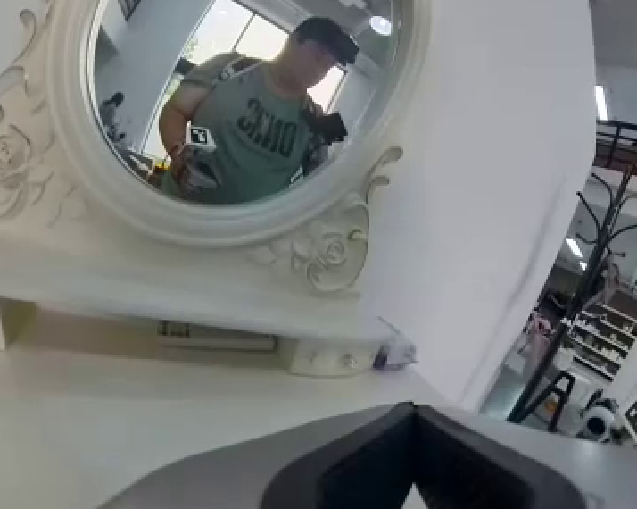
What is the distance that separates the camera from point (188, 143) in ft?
1.287

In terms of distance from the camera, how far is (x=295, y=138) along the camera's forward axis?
1.488ft

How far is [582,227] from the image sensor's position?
9.782ft

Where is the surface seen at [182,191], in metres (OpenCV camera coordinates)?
(-0.203, -0.091, 0.407)

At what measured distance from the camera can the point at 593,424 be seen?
1.288 m

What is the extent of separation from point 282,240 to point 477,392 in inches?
53.13

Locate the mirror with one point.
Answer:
(252, 47)

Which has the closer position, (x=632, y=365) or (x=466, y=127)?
(x=466, y=127)

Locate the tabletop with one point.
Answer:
(18, 424)

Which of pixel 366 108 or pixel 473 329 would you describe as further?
pixel 473 329

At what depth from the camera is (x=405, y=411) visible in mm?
90

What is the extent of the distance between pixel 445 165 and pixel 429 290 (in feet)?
1.084

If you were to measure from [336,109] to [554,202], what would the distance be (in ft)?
3.729

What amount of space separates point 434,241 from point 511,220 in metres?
0.418

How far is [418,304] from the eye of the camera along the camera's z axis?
67.4 centimetres

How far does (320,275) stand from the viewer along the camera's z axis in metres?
0.516

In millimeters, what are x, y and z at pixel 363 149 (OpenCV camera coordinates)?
(70, -185, 457)

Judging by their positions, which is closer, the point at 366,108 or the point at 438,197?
the point at 366,108

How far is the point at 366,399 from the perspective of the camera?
41.5 centimetres
